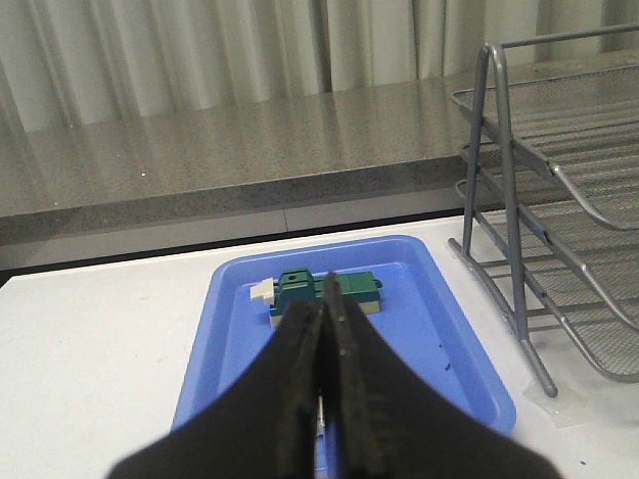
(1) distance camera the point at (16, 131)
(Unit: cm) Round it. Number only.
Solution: 121
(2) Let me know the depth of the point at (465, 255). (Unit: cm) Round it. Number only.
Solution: 60
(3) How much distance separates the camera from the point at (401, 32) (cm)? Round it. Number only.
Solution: 108
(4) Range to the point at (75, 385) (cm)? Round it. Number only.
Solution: 51
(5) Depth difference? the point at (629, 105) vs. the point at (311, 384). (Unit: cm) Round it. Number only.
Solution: 48
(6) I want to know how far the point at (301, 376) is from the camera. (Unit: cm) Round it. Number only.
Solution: 9
